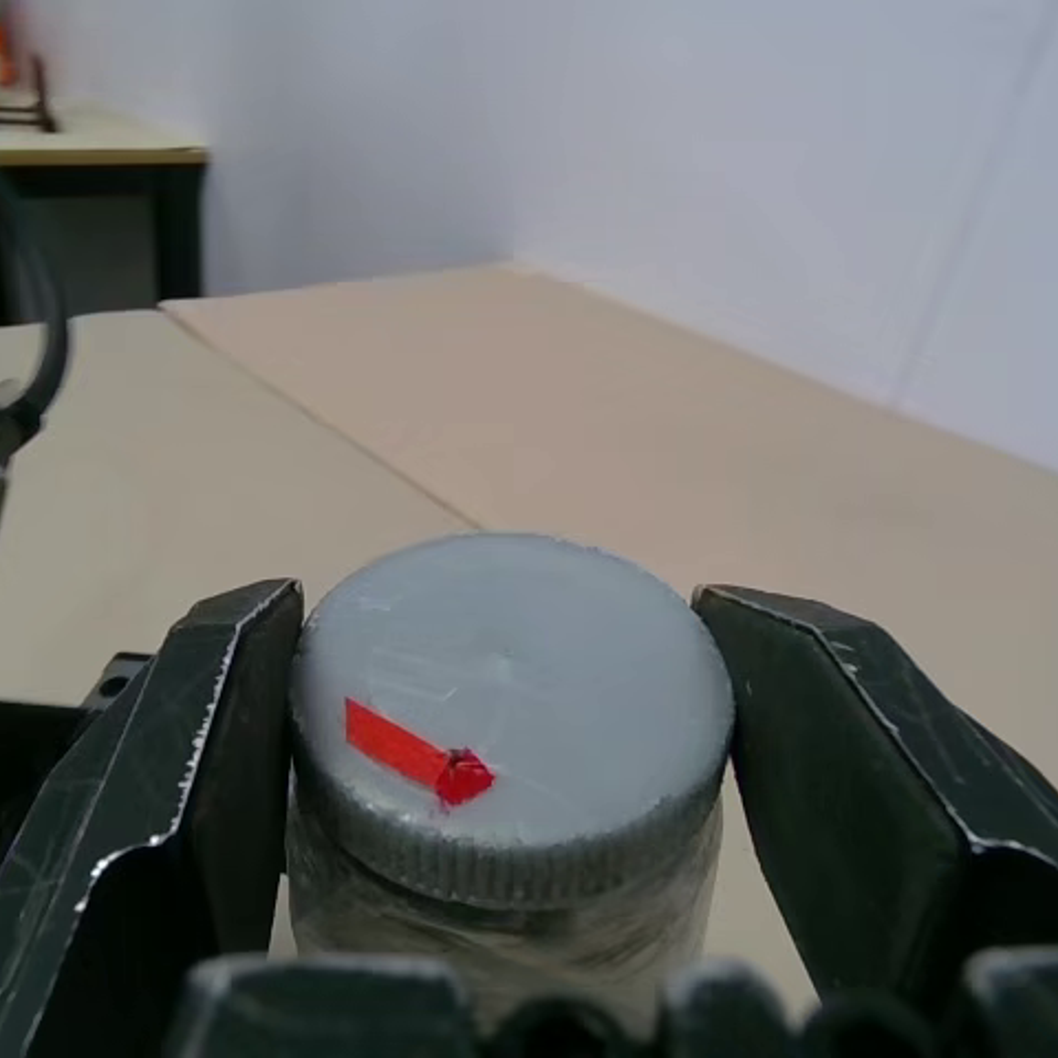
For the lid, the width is 1.7 inches.
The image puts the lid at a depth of 3.5 inches.
